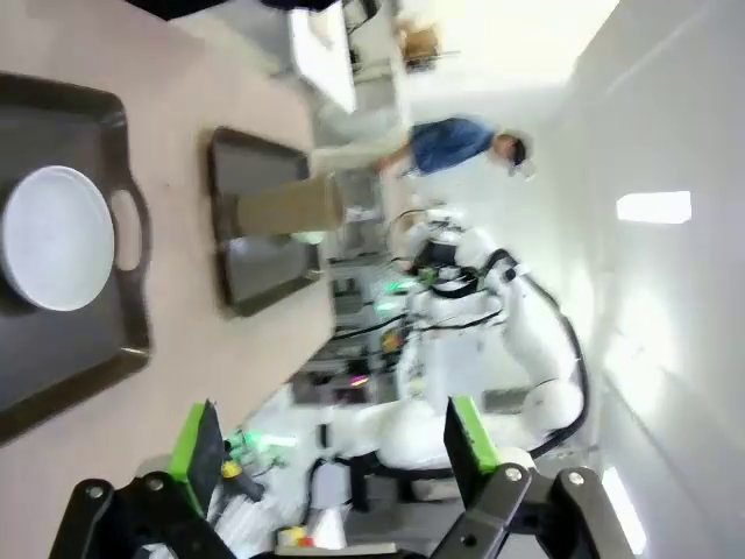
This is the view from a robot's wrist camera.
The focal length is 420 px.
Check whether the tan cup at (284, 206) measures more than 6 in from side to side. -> no
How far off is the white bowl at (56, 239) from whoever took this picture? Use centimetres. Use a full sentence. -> From where the picture was taken, the white bowl at (56, 239) is about 29.1 cm away.
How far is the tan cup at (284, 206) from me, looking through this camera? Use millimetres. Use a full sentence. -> The tan cup at (284, 206) has a depth from the camera of 598 mm.
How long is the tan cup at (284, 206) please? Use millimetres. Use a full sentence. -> The longest measurement of the tan cup at (284, 206) is around 170 mm.
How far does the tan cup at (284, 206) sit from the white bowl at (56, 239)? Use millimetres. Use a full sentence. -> The straight-line distance between the white bowl at (56, 239) and the tan cup at (284, 206) is 348 mm.
